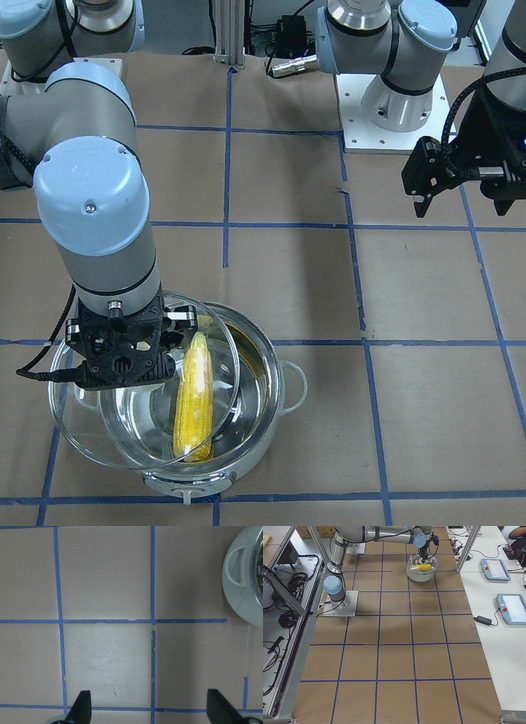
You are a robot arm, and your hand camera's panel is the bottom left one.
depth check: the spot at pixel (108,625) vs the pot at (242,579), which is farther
the spot at pixel (108,625)
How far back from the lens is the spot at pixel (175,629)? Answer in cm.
47.9 cm
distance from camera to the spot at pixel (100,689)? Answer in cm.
50.9 cm
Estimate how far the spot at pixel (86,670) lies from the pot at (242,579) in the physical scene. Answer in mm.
409 mm
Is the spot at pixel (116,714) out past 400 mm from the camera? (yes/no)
yes
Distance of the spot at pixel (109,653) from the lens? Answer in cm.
49.5 cm
